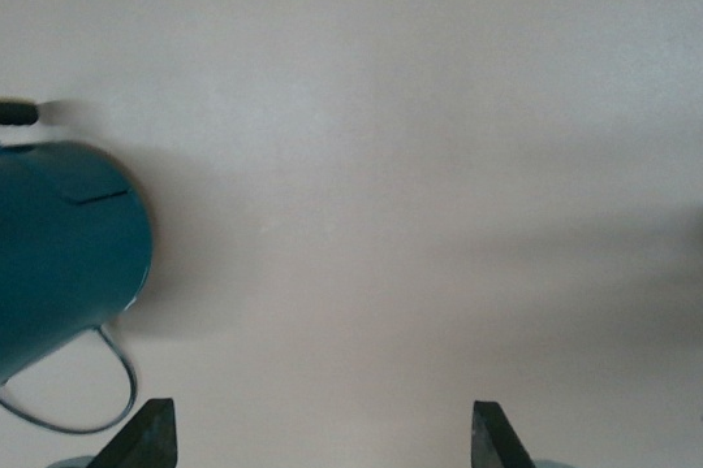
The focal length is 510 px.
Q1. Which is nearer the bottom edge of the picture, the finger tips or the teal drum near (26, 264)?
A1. the finger tips

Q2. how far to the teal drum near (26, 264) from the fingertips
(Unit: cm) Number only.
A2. 36.9

